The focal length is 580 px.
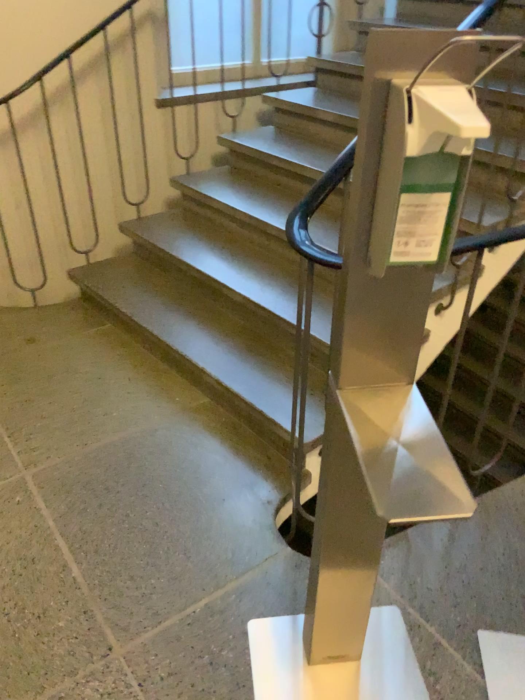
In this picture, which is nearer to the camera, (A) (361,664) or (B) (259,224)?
(A) (361,664)

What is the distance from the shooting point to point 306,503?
1.77 m

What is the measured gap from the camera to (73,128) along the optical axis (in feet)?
9.39

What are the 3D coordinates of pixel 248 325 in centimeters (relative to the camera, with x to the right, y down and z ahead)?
(-5, -7, 241)

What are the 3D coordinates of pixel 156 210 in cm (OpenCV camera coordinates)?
(-61, -76, 334)

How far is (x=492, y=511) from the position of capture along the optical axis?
180 centimetres

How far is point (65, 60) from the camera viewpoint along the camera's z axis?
8.80 ft

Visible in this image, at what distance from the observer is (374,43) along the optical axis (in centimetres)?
71

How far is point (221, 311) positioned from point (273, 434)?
26.7 inches

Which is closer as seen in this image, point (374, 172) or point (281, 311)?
point (374, 172)

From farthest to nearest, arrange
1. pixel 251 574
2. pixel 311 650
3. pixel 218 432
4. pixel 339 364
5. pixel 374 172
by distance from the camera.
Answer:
pixel 218 432
pixel 251 574
pixel 311 650
pixel 339 364
pixel 374 172

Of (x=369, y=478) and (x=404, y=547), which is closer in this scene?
(x=369, y=478)

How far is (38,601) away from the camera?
1.51 meters

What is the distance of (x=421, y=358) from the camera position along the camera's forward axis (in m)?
2.12

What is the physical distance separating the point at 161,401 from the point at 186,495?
1.58 ft

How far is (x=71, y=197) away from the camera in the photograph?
3.03 meters

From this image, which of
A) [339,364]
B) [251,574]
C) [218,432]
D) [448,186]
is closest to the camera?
[448,186]

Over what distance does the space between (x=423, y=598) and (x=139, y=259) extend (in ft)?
6.60

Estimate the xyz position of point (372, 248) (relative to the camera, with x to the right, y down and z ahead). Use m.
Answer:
(0.15, -0.12, 0.76)

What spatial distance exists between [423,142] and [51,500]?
1.59 meters

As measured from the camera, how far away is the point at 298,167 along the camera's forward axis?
108 inches

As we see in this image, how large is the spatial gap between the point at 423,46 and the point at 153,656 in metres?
1.39

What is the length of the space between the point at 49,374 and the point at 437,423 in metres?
1.51
